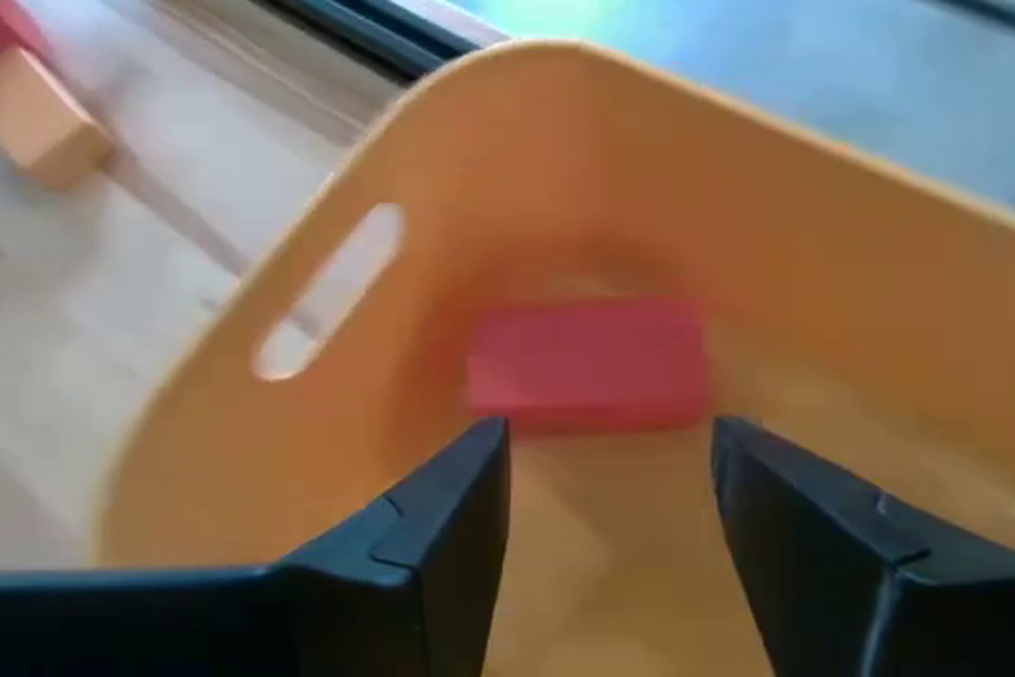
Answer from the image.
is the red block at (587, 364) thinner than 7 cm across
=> Yep
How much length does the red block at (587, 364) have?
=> About 5.9 cm
